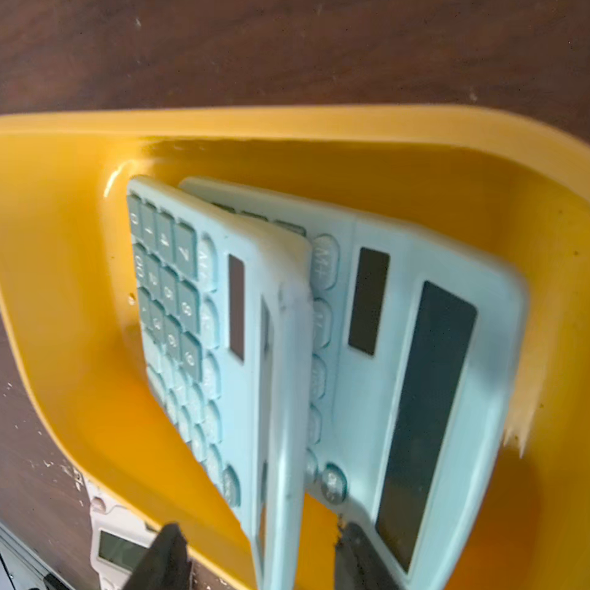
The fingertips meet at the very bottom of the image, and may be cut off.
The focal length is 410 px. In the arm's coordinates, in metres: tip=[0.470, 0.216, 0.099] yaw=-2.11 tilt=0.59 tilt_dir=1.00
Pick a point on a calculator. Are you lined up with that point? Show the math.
Calculator: pixel (223, 296)
Going straight down, the gripper lands at: (291, 505)
Error right in the image ≈ -0.042 m
Error up in the image ≈ 0.035 m
Image right, in the arm's axes = (cos(yaw), sin(yaw)) = (cos(-2.11), sin(-2.11)) = (-0.513, -0.858)
Image up, in the arm's axes = (-sin(yaw), cos(yaw)) = (0.858, -0.513)
Move = error right × image right + error up × image up = -0.042 × (-0.513, -0.858) + 0.035 × (0.858, -0.513) = (0.052, 0.018) m
Goal = tip + move = (0.470, 0.216) + (0.052, 0.018) = (0.522, 0.234) m
Distance to move = √(0.052² + 0.018²) = 0.055 m
Lined up (within 0.02 m)? 0.055 ≥ 0.02, so no
